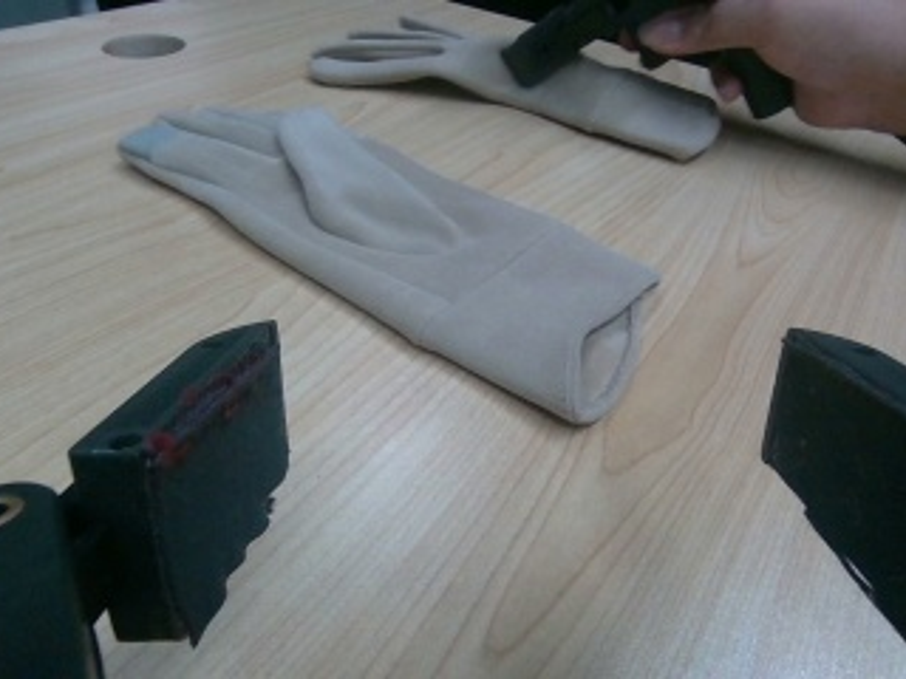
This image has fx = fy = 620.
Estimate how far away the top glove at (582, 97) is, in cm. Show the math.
Actual size ≈ 22.7 cm
Opposite edges: (338, 45), (717, 126)
Apparent size = √((717 − 338)² + (126 − 45)²) = 388 px
Depth = focal length × actual size ÷ apparent size = 620 × 22.7 ÷ 388 = 36.3 cm
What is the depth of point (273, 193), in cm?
26.0
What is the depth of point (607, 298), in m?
0.226
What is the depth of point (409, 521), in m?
0.152
